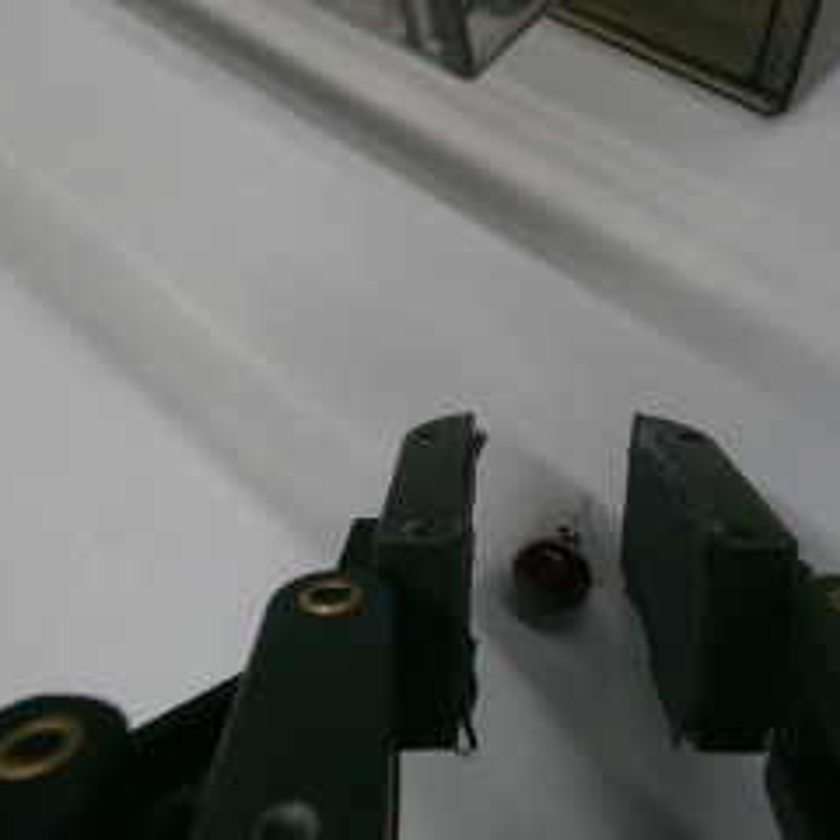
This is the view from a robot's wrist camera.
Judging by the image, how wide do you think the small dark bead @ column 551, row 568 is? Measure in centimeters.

Roughly 1.1 centimeters

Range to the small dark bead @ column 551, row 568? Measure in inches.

Roughly 4.4 inches

